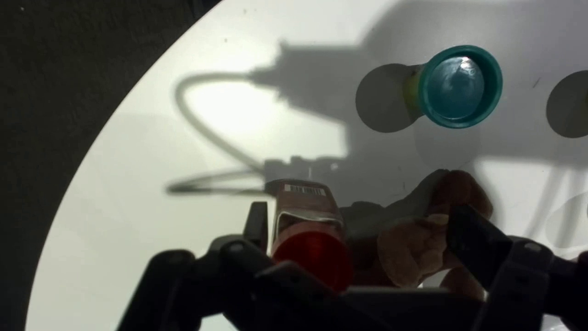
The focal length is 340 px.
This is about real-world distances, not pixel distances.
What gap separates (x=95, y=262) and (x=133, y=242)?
4.0 centimetres

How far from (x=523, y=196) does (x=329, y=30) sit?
0.214 metres

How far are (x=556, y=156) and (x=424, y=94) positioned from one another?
0.512ft

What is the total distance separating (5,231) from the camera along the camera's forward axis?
112.2 centimetres

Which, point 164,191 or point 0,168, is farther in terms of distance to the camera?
point 0,168

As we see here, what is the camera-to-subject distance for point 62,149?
1.055m

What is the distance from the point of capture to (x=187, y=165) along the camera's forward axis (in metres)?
0.274

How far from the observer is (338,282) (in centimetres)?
17.3

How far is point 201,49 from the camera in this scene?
0.254 meters

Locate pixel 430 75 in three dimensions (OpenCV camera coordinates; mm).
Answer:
(84, -57, 209)

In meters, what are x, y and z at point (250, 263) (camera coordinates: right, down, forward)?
(-0.014, 0.030, 0.106)

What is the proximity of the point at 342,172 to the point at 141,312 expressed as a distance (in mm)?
210

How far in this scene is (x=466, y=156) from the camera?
27.7 centimetres

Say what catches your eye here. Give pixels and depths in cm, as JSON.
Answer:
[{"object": "red-capped jar", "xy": [316, 248], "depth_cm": 17.6}]

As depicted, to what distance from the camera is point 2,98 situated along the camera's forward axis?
3.309 ft

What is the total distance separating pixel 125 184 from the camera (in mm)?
277

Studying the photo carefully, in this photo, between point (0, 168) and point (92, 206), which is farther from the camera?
point (0, 168)

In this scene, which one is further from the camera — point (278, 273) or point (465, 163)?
point (465, 163)
